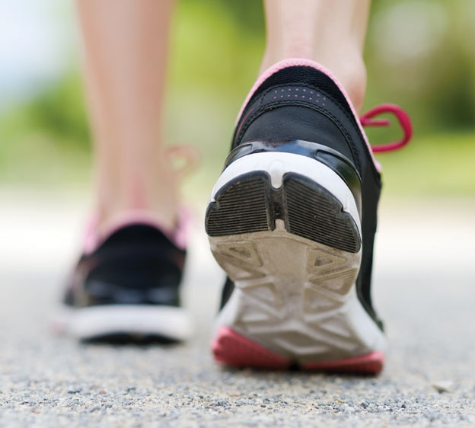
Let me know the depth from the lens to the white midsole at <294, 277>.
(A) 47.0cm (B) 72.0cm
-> A
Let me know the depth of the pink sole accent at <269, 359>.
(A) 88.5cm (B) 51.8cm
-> B
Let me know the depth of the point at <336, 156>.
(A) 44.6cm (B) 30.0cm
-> A
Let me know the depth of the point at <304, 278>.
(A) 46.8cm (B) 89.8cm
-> A
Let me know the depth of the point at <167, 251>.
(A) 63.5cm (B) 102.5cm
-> A
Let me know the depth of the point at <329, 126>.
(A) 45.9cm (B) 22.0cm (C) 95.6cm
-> A
